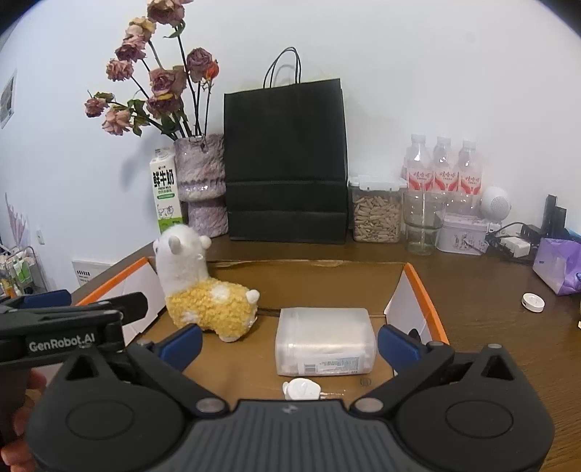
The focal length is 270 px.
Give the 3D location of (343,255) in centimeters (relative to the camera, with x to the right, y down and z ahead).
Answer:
(9.6, -1.2, 48.6)

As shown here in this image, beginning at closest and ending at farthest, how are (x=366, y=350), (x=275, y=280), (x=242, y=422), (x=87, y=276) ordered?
1. (x=242, y=422)
2. (x=366, y=350)
3. (x=275, y=280)
4. (x=87, y=276)

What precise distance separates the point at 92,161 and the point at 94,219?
0.765ft

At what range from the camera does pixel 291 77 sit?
1.724 feet

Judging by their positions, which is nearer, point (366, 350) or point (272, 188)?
point (366, 350)

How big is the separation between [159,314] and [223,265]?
0.117m

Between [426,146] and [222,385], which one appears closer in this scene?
[222,385]

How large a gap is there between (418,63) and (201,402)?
686 millimetres

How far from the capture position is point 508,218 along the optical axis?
50.8cm

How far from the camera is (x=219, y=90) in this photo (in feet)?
1.869

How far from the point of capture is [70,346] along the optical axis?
102mm

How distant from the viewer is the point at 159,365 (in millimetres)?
71

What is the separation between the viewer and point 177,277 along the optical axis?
0.853 feet

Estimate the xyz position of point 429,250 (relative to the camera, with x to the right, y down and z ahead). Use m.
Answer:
(0.264, -0.022, 0.467)

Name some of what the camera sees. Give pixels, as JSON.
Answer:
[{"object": "clear plastic container", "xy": [325, 341]}, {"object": "white disc", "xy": [532, 302]}]

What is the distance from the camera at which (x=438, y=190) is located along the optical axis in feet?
1.635

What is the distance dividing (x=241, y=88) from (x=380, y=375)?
660mm

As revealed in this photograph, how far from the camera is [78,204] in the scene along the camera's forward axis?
0.860 meters
